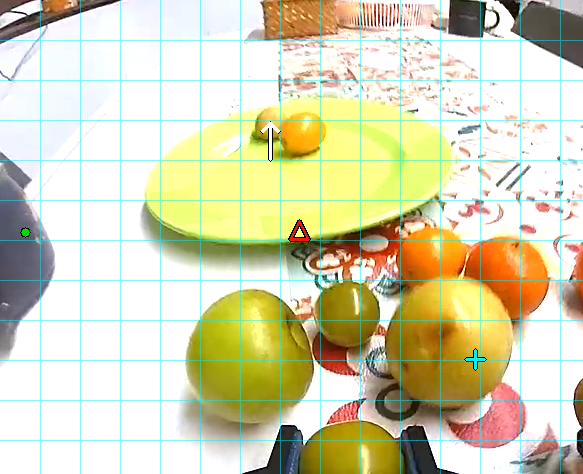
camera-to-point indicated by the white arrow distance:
34 centimeters.
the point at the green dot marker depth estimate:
23 centimeters.
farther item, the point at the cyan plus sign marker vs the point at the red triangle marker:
The point at the red triangle marker.
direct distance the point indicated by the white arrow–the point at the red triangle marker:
15 centimeters.
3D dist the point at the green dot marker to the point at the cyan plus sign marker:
26 centimeters.
